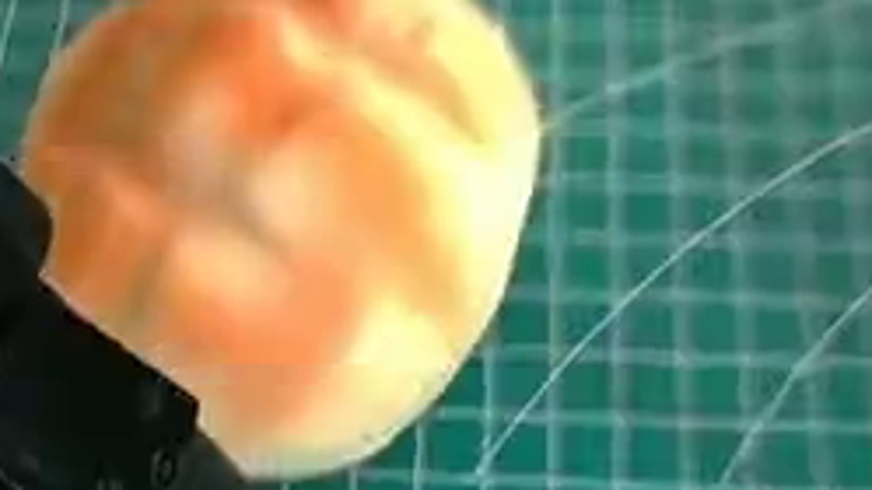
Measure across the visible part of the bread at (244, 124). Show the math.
Actual span: about 6.6 cm
Opposite edges: (119, 5), (473, 344)
Apparent span = sqrt((473 - 119)^2 + (344 - 5)^2) = 490 px
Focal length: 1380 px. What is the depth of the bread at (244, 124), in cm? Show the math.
Distance = focal length * actual span / apparent span = 1380 * 6.6 / 490 = 18.6 cm
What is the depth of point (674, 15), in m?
0.237
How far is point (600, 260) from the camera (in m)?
0.215
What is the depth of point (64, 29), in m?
0.240
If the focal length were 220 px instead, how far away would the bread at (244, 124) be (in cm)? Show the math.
Distance = focal length * actual span / apparent span = 220 * 6.6 / 490 = 3.0 cm
